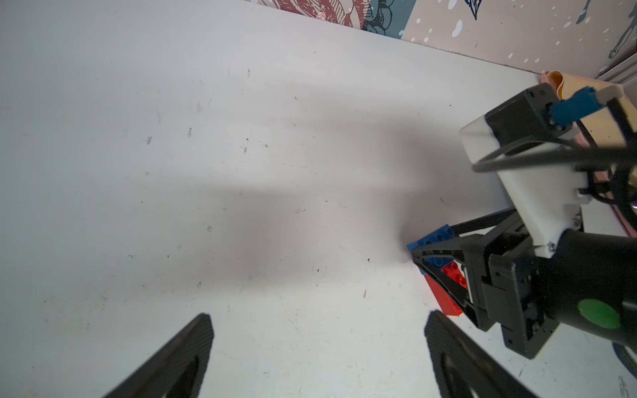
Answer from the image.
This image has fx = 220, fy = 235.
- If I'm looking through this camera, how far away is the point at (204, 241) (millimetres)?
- Approx. 217 mm
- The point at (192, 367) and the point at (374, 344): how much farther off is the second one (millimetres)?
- Approx. 135 mm
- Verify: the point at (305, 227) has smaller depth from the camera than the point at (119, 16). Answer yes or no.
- Yes
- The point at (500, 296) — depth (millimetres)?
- Approx. 153 mm
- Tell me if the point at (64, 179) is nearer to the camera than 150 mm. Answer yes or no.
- No
